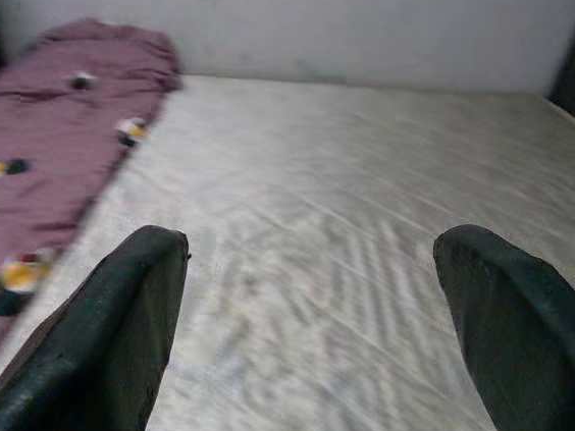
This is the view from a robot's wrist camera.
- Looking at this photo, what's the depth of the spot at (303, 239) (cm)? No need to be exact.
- about 72cm
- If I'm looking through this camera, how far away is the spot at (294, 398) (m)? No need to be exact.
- about 0.48m
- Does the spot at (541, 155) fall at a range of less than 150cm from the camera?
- yes
